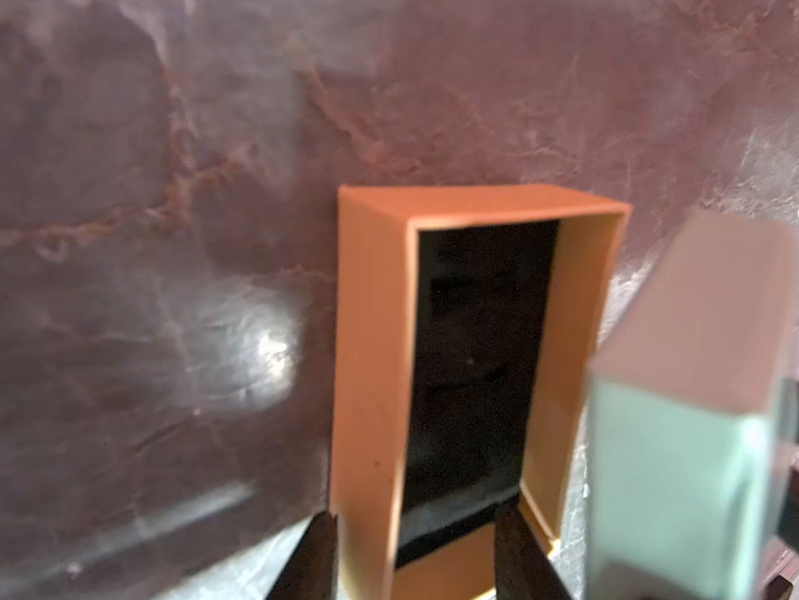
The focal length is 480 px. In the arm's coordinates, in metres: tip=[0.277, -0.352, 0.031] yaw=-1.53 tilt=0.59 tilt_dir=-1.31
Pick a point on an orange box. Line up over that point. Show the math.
Orange box: at (376, 377)
Going straight down, the gripper lands at: (395, 504)
Error right in the image ≈ -0.008 m
Error up in the image ≈ 0.036 m
Image right, in the arm's axes = (cos(yaw), sin(yaw)) = (cos(-1.53), sin(-1.53)) = (0.041, -0.999)
Image up, in the arm's axes = (-sin(yaw), cos(yaw)) = (0.999, 0.041)
Move = error right × image right + error up × image up = -0.008 × (0.041, -0.999) + 0.036 × (0.999, 0.041) = (0.036, 0.009) m
Goal = tip + move = (0.277, -0.352) + (0.036, 0.009) = (0.313, -0.343) m
Distance to move = √(0.036² + 0.009²) = 0.037 m
Lined up before the move (within 0.02 m)? 0.037 ≥ 0.02, so no
